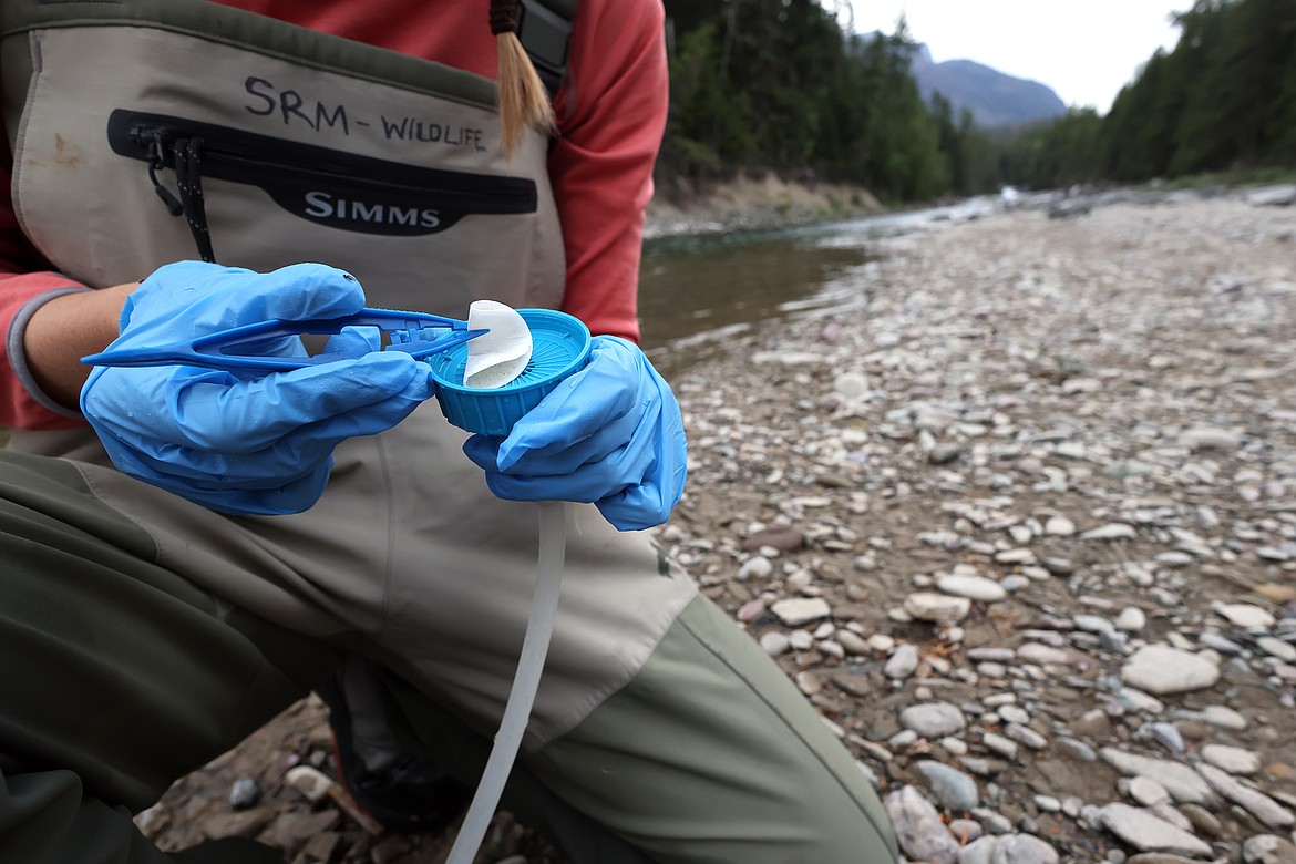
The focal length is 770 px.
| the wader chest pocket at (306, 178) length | 7.7 in |
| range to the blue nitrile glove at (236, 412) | 10.0 in |
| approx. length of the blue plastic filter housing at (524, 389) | 2.2 in |
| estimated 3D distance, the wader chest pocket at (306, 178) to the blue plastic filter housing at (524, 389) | 7.3 in |
